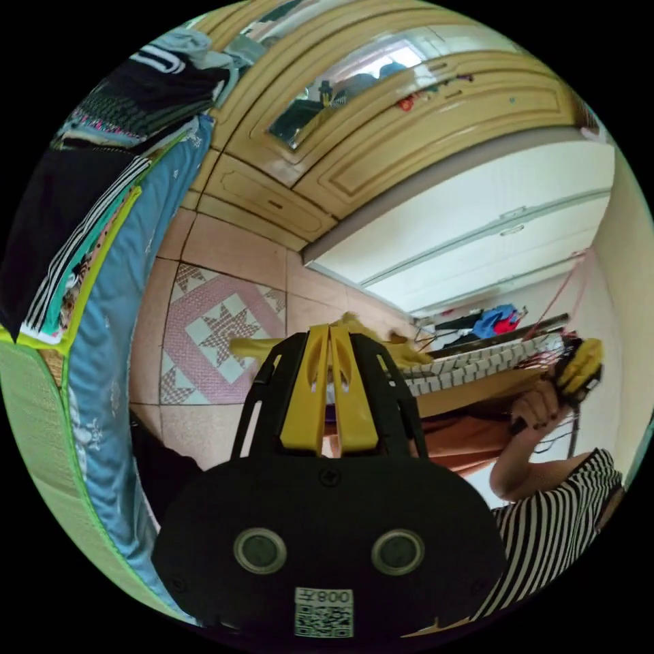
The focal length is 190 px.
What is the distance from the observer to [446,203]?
0.656 meters

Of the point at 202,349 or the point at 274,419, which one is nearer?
the point at 274,419

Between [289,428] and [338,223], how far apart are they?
104.9 centimetres

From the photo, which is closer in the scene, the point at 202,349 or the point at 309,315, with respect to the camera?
the point at 202,349

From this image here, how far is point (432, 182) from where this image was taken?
570mm

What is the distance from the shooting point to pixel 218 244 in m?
0.745

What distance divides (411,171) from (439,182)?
0.127m

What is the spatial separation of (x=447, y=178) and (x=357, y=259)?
0.672m

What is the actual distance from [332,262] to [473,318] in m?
1.585

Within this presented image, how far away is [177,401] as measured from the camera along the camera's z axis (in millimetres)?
509

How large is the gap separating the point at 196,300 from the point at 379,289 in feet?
4.292

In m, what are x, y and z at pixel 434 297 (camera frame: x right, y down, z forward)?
(1.063, -0.366, 1.757)

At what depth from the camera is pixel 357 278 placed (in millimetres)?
1341

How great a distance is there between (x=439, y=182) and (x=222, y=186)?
0.901 metres

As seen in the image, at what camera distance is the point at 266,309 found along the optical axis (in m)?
0.878

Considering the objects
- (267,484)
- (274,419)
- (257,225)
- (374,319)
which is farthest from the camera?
(374,319)

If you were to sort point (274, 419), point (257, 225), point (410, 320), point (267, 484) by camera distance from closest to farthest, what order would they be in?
point (267, 484), point (274, 419), point (257, 225), point (410, 320)

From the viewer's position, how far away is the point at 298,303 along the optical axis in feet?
3.400

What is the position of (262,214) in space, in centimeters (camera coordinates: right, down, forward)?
(-33.2, -58.1, 79.5)

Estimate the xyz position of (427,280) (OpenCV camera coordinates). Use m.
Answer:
(0.781, -0.427, 1.391)

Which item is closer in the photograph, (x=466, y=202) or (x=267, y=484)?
(x=267, y=484)

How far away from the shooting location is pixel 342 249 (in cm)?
99.4

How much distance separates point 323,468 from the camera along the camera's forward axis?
0.159 ft
